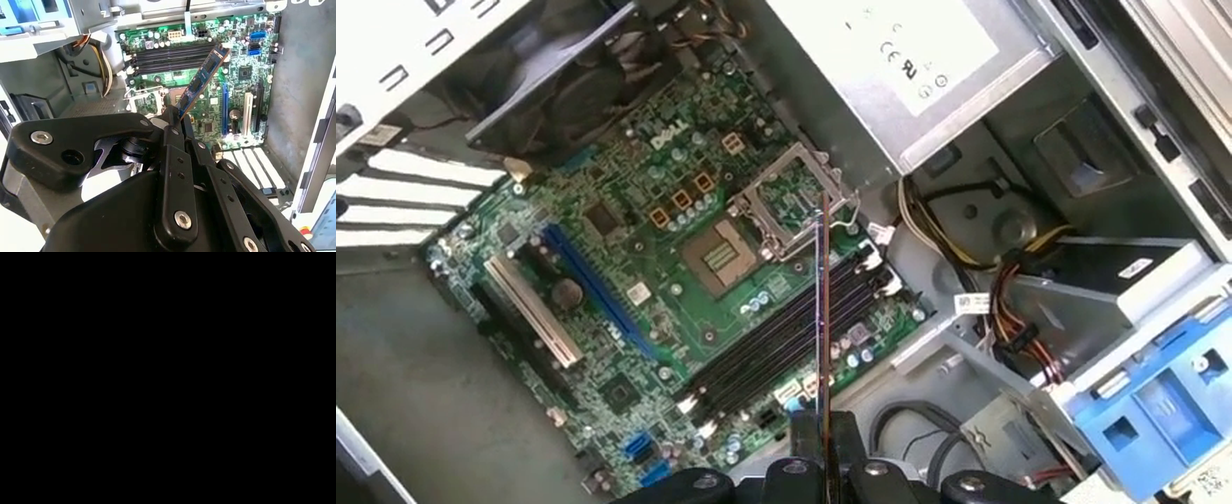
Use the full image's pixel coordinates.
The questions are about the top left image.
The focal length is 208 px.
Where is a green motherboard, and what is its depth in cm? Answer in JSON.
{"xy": [210, 110], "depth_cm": 38.1}
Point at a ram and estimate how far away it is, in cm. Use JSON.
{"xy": [202, 79], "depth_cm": 14.7}
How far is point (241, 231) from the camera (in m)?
0.066
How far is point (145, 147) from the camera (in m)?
0.111
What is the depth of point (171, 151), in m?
0.097
